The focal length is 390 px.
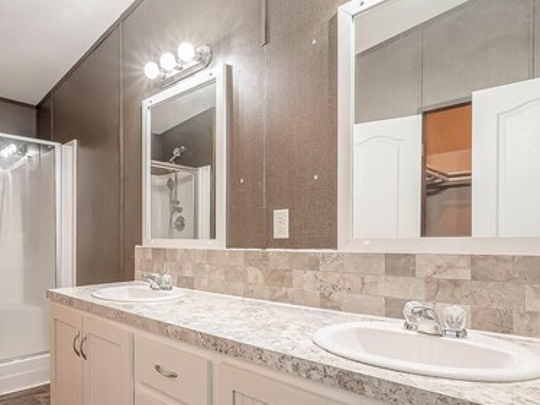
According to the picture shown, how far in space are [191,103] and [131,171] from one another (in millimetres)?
661

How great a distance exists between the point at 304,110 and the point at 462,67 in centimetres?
51

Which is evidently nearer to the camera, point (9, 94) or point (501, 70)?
point (501, 70)

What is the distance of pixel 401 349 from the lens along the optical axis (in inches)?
42.9

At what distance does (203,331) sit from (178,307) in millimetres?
399

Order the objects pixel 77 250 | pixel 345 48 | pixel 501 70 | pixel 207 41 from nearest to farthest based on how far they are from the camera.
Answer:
1. pixel 501 70
2. pixel 345 48
3. pixel 207 41
4. pixel 77 250

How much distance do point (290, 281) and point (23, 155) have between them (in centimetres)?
254

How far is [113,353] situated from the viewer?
134 centimetres

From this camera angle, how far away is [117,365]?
1.31 m

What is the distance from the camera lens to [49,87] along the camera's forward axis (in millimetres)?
3284

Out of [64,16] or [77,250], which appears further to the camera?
[77,250]

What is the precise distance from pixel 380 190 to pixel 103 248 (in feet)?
6.44

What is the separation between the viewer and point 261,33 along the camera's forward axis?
1707 millimetres

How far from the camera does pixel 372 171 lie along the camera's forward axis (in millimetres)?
1361

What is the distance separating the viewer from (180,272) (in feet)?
6.27

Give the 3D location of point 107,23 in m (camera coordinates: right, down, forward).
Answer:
(-1.08, -1.17, 2.53)

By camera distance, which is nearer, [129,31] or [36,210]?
[129,31]

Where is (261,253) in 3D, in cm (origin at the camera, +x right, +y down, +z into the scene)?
(-5, 21, 158)

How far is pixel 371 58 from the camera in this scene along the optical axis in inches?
55.3

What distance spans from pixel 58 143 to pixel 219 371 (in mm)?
2740

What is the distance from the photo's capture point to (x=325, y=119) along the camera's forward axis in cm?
148

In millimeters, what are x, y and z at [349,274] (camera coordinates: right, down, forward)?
(252, 242, 1342)

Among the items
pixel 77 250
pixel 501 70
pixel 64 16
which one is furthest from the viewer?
pixel 77 250
